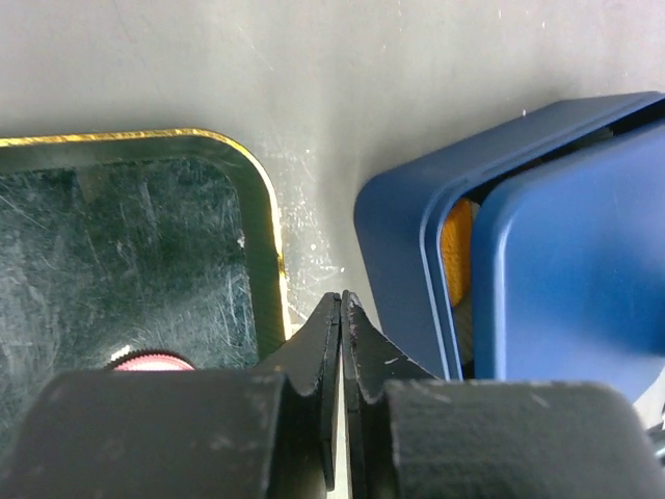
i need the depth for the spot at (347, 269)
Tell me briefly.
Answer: From the lens, the spot at (347, 269) is about 20.8 cm away.
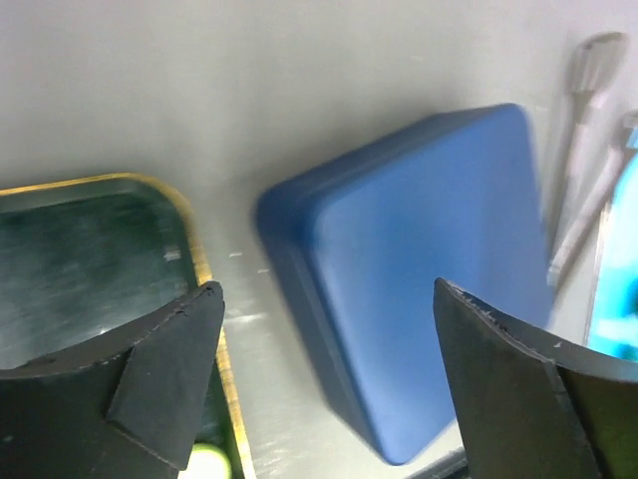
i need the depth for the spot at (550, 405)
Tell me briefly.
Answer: From the lens, the spot at (550, 405) is about 6.9 cm away.
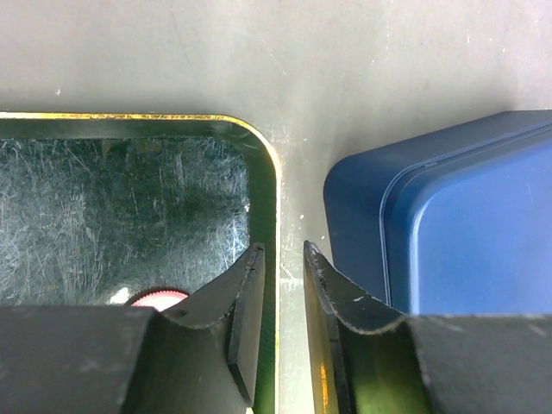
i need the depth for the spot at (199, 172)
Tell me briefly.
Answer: From the lens, the spot at (199, 172) is about 16.8 cm away.
